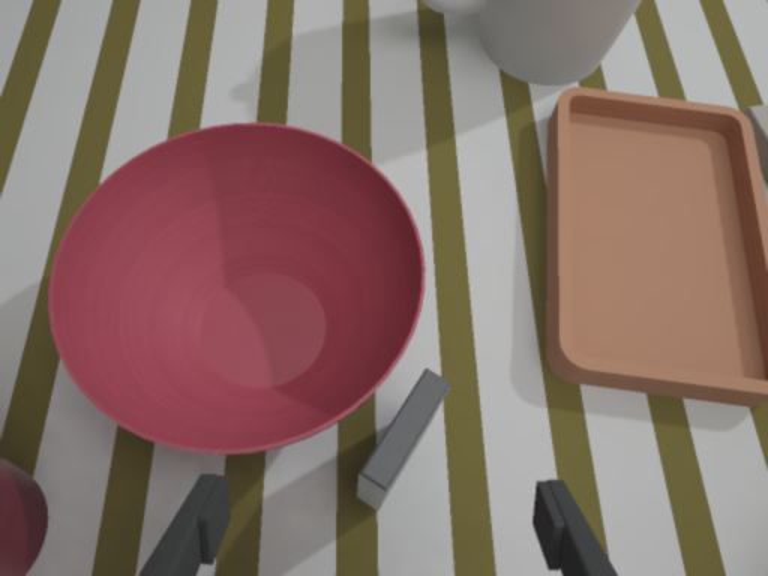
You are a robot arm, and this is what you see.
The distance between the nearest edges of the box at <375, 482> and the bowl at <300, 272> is 0.3in.
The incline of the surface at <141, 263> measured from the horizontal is 56 deg.
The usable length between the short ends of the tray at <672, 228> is 5.1in.
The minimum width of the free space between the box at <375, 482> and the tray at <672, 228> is 2.1in.
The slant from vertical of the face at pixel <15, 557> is 6 deg.
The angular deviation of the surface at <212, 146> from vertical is 14 deg.
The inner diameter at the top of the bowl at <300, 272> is 4.4in.
